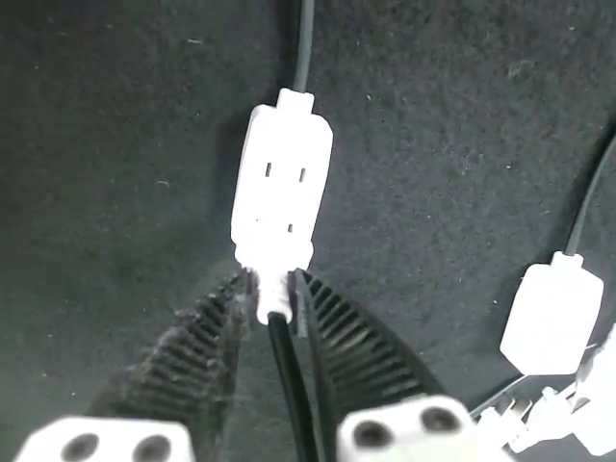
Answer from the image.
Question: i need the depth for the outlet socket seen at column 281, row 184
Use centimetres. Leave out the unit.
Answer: 14.4

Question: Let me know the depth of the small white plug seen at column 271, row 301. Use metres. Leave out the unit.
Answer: 0.126

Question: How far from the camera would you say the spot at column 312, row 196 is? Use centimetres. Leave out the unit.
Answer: 14.7

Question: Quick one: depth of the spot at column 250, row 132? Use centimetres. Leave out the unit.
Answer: 14.1

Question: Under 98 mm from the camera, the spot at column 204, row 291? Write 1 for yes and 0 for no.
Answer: 0

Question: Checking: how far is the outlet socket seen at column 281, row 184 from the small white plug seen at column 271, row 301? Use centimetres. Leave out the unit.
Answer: 4.0

